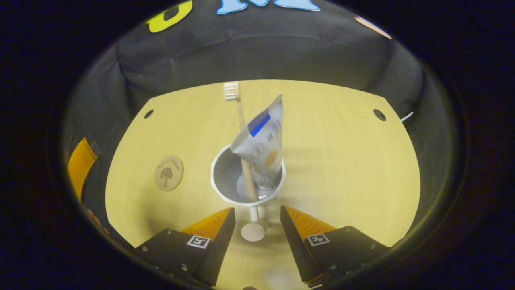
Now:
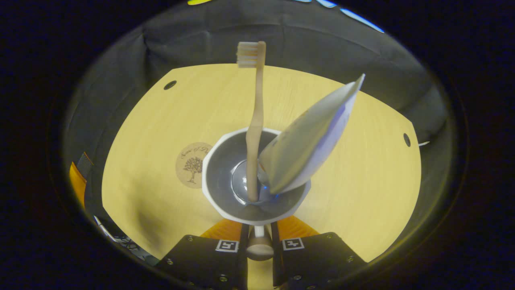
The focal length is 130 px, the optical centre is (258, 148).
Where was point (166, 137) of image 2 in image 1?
[148, 156]
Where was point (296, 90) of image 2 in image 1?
[245, 98]
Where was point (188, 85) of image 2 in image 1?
[163, 112]
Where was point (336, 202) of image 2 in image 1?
[292, 190]
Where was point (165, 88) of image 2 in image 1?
[145, 116]
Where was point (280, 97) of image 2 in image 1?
[230, 107]
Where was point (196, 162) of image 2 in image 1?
[167, 171]
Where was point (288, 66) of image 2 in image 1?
[242, 78]
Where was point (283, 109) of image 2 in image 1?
[232, 117]
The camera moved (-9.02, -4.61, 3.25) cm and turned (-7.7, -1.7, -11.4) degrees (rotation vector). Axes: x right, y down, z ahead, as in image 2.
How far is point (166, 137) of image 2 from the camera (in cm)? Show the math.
Same point in image 1: (148, 156)
Lens distortion: too large to triangulate
Depth by eye ≈ 24.5 cm
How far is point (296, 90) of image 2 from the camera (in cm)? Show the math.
Same point in image 1: (245, 98)
Lens distortion: too large to triangulate
Depth by eye ≈ 30.0 cm
